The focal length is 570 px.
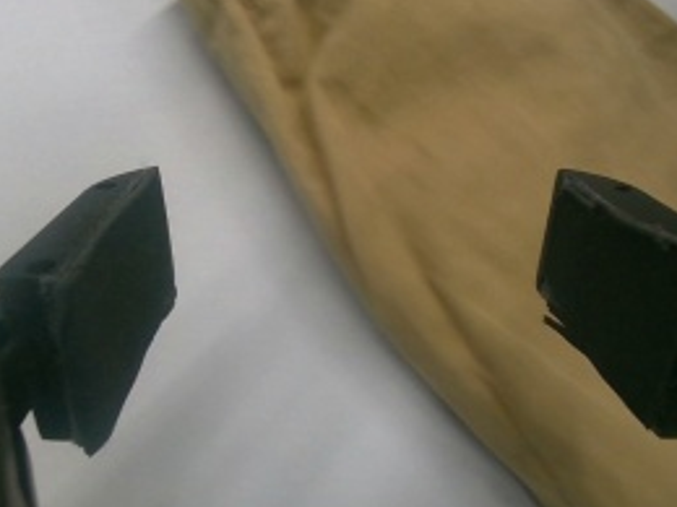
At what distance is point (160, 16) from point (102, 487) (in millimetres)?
154

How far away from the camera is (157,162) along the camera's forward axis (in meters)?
0.170

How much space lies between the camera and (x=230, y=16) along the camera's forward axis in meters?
0.173

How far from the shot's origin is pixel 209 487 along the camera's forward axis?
0.434 ft

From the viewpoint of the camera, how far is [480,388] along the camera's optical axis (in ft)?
0.465

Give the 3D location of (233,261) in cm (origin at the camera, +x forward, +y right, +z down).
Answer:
(16.0, -3.0, 0.2)

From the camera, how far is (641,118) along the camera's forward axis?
0.659 feet

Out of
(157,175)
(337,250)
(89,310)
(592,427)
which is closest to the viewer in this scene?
(89,310)

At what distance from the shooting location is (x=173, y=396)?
141 mm

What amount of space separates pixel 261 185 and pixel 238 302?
0.129ft

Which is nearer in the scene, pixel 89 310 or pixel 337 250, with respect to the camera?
pixel 89 310

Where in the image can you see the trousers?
(545,183)

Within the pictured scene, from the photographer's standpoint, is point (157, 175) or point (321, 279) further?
point (321, 279)

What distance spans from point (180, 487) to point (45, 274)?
0.079 metres

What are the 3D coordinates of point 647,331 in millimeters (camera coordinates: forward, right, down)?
(84, 45, 11)

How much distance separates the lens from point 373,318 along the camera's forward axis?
159 mm

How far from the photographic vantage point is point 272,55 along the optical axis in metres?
0.175

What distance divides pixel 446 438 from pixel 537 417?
0.078 ft
